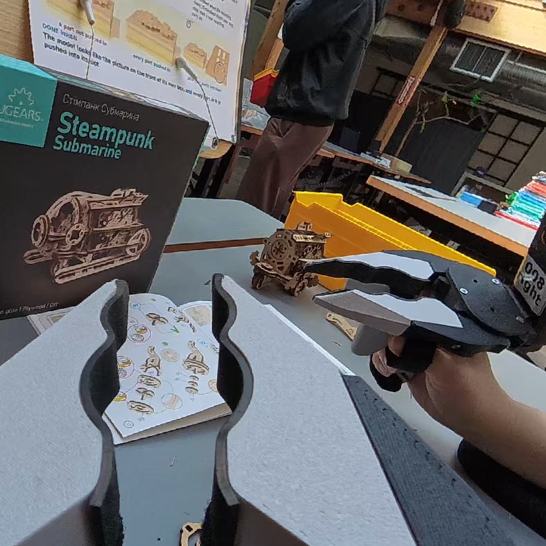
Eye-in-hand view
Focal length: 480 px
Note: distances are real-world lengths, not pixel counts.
dist point column 353, row 450 to point column 136, row 542:
19cm
distance between point column 161, row 525 and point column 74, row 506:
20cm
shallower of point column 74, row 506 and point column 525, row 458:
point column 74, row 506
direct distance point column 514, row 294–point column 525, row 458:
13cm
point column 514, row 294 distance from lens:
41cm
depth of point column 161, row 525:
23cm
nearer to lens (point column 136, row 542 / point column 445, row 311):
point column 136, row 542
measured depth of point column 353, row 450:
8cm
